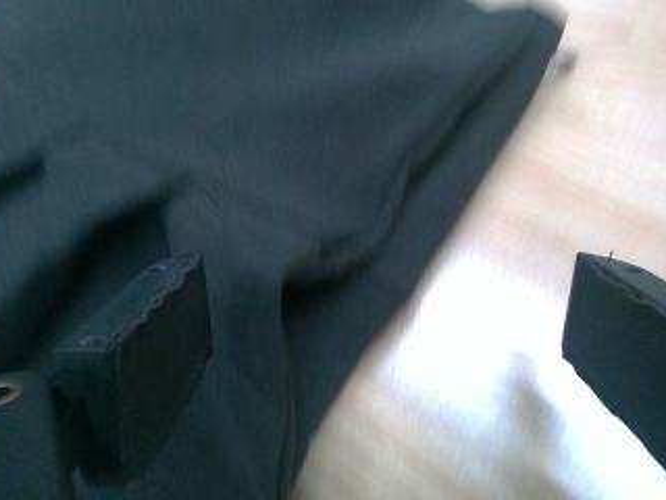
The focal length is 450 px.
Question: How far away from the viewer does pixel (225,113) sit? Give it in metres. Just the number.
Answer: 0.176

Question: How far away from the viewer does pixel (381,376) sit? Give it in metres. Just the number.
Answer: 0.131

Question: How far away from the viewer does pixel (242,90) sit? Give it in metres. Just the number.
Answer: 0.179

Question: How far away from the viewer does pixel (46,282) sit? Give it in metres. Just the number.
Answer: 0.150

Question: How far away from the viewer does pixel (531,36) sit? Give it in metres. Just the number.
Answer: 0.170

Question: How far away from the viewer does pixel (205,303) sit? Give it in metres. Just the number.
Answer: 0.093

